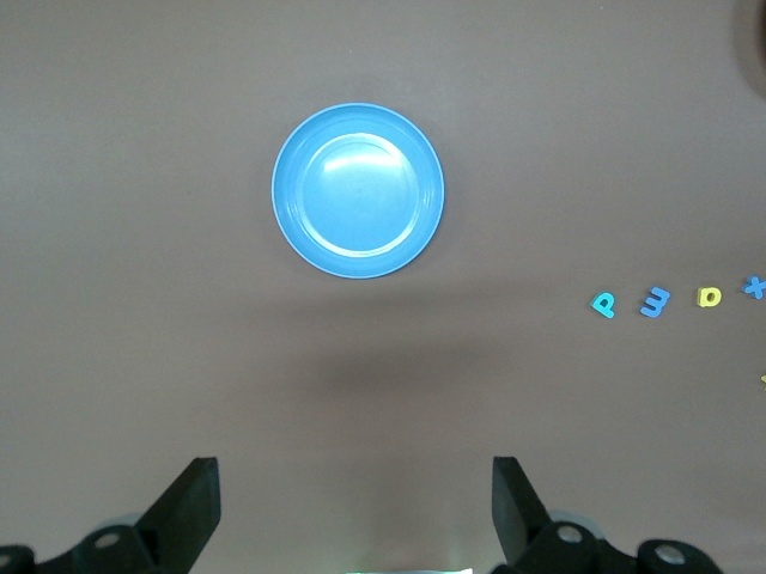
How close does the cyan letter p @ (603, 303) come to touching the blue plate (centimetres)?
21.7

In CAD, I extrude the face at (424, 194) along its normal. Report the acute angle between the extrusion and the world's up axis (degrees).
22

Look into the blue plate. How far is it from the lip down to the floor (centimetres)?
1.7

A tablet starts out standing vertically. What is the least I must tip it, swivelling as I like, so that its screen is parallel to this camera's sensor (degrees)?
79

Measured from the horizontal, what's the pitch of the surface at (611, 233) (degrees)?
0

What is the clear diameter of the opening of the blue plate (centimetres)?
18.5

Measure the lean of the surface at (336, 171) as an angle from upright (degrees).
89

